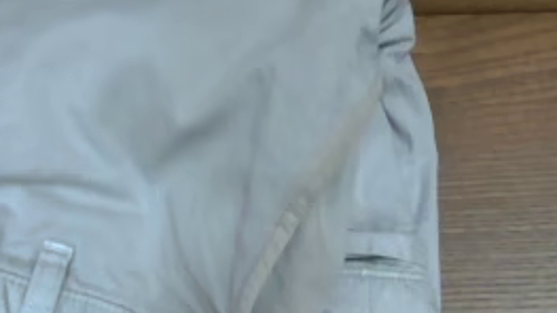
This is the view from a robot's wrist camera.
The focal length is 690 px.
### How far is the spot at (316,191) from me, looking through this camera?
26.6cm.

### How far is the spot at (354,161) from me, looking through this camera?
28.1cm.

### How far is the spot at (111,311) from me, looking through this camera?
29.5cm.

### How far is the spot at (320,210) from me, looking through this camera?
26.9cm.

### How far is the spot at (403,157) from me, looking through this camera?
33.0cm.

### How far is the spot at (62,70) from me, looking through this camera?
29.9cm.

